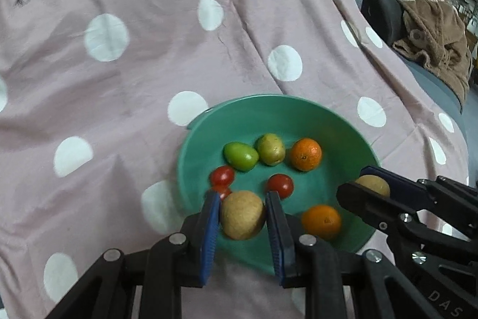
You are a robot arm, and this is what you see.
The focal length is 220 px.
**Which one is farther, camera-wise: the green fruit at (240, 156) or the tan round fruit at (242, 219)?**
green fruit

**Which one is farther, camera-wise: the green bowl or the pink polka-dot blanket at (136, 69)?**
pink polka-dot blanket

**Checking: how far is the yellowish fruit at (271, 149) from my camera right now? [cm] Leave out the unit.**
27.4

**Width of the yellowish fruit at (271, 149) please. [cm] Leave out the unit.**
3.5

